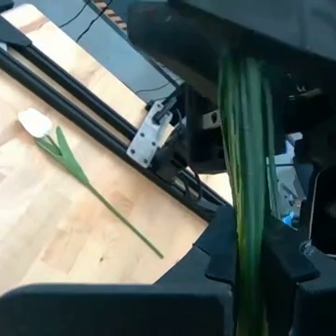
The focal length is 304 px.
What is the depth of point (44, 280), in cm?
39.4
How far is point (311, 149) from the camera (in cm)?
13.9
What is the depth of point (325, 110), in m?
0.13
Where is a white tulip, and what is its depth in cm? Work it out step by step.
Location: (34, 122)
Opposite edges: (23, 110), (47, 134)
Span in pixels = sqrt((47 - 23)**2 + (134 - 110)**2) = 34 px
Physical span ~ 5.1 cm
Depth = focal length * physical span / span in pixels = 304 * 5.1 / 34 = 45.6 cm
